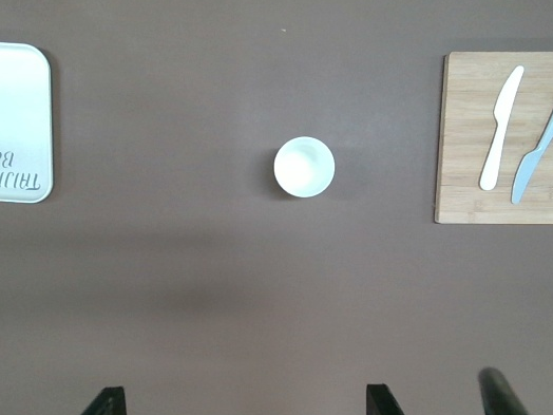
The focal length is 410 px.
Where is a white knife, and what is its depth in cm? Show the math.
Position in the image: (508, 93)
Edges: (484, 189), (514, 68)
Span in pixels = √((514 − 484)² + (189 − 68)²) = 125 px
Actual span ≈ 17.0 cm
Depth = focal length × actual span / span in pixels = 410 × 17.0 / 125 = 55.8 cm
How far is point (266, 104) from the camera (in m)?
0.585
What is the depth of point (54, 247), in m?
0.618
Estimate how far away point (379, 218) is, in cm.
61.0
